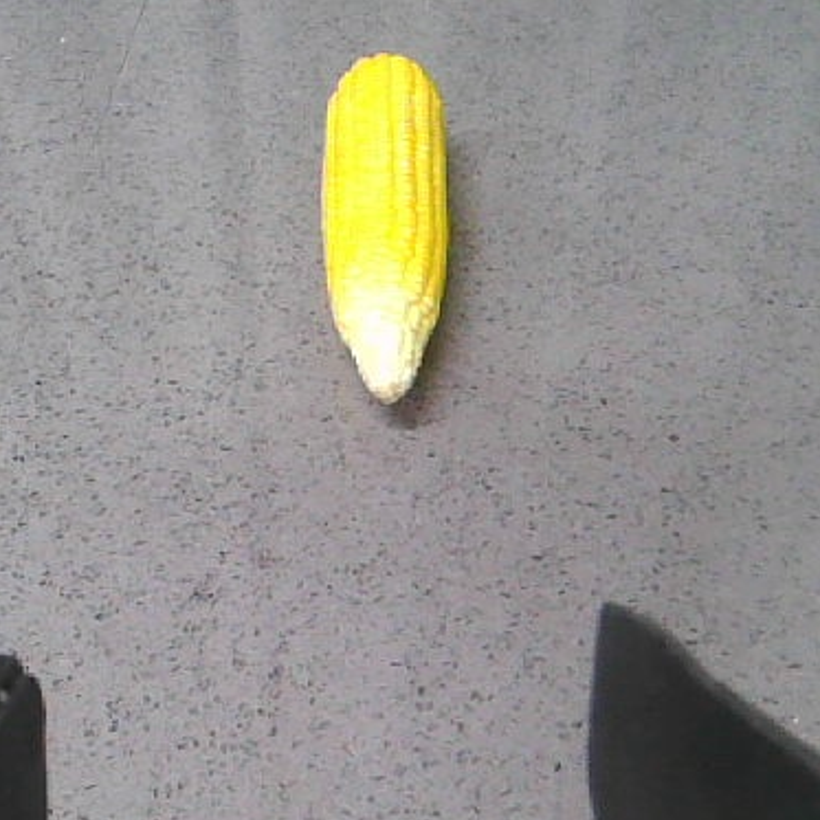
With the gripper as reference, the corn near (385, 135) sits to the right.
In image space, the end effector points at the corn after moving up.
